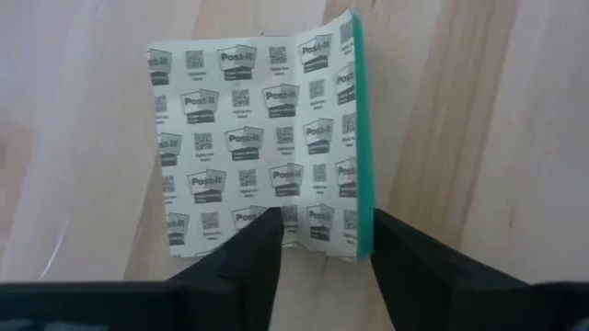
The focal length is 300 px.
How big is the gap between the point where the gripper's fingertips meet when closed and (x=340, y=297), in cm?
3.4

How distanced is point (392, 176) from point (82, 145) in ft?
0.384

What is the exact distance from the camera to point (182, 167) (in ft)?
0.349

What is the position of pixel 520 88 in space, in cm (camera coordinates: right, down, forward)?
(9.0, -3.2, 11.9)

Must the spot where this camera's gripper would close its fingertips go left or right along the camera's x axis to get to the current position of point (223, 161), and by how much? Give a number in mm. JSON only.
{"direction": "left", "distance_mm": 36}

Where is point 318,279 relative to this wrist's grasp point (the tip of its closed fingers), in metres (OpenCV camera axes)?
(-0.002, 0.024, 0.007)

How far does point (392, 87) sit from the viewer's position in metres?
0.115

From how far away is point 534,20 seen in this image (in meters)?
0.118

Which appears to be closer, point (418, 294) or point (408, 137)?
point (418, 294)

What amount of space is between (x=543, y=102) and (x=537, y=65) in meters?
0.015

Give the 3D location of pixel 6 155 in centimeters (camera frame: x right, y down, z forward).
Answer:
(-10.5, -0.5, 10.7)

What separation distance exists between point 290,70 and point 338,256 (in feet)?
0.217

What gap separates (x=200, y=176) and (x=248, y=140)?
2.2 centimetres

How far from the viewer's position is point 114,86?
0.108m

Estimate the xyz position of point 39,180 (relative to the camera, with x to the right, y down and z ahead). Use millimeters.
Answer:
(-94, 4, 108)

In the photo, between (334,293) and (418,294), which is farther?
(334,293)

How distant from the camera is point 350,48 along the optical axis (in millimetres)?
92

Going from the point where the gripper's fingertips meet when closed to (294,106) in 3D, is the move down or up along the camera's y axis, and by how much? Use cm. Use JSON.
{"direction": "up", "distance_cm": 4.1}

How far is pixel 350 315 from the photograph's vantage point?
11.8 centimetres

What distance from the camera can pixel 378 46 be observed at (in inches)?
4.50

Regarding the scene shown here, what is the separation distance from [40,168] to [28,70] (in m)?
0.035

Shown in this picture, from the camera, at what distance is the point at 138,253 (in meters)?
0.111

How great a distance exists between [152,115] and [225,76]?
31mm

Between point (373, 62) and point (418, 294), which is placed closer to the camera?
point (418, 294)

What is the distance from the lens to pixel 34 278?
0.357 feet
